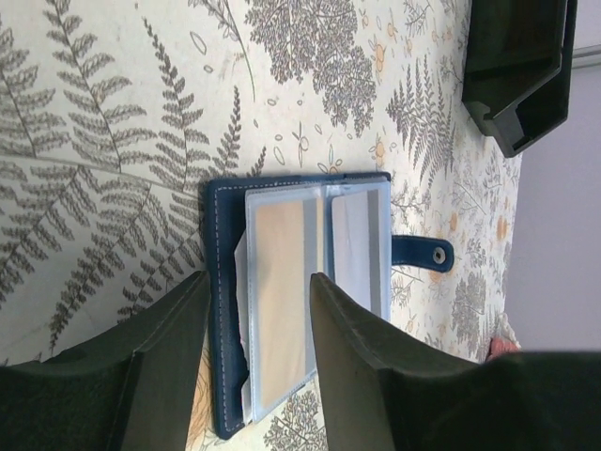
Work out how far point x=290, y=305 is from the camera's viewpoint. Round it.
19 cm
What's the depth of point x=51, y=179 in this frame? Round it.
10 cm
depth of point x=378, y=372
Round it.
6 cm
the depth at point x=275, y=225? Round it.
18 cm
